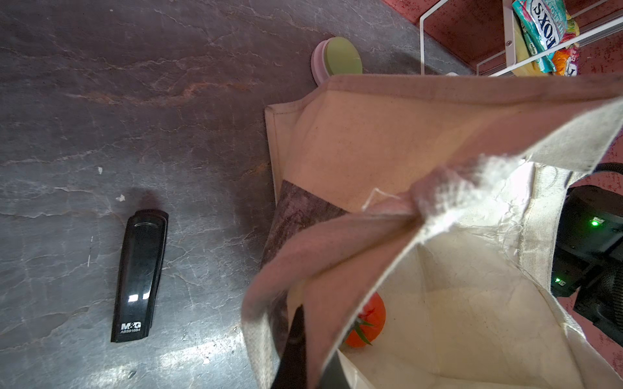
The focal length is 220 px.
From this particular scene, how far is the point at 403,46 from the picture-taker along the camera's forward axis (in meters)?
0.474

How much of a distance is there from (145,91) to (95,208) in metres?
0.118

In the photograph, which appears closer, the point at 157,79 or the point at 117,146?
the point at 117,146

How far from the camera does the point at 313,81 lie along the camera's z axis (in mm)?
340

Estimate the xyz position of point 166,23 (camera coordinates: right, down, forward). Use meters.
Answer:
(-0.158, -0.176, 0.242)

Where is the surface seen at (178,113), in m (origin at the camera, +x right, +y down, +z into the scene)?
(-0.144, -0.082, 0.242)

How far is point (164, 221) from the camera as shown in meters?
0.200

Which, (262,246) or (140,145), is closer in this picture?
(140,145)

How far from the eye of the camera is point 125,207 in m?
0.212

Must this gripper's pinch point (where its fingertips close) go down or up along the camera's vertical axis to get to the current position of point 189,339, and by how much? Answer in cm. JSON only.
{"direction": "down", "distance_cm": 9.3}

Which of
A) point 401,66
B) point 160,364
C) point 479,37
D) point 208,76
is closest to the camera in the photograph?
point 160,364

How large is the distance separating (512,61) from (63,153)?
23.53 inches

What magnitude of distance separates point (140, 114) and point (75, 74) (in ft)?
0.182

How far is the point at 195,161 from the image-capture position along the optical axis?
24.7cm

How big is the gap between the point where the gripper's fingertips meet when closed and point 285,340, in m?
0.026

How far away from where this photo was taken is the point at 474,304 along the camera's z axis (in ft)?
0.864

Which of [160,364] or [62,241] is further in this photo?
[160,364]

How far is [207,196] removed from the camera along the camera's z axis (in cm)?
25.0

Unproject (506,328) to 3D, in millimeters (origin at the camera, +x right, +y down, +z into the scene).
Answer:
(211, 136, 234)

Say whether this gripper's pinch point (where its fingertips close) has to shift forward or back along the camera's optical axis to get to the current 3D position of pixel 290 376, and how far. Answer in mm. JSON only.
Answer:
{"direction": "back", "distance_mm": 34}

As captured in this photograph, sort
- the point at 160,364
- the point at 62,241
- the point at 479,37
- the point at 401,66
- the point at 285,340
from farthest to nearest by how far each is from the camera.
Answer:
the point at 479,37, the point at 401,66, the point at 160,364, the point at 62,241, the point at 285,340

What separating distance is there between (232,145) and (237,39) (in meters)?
0.132

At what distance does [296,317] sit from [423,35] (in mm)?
648

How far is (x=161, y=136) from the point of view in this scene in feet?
0.761

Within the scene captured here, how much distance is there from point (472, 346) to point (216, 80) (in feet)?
1.361

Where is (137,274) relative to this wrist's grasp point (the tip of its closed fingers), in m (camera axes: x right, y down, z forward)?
(-0.144, 0.014, 0.091)

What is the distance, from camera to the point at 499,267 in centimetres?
27.1
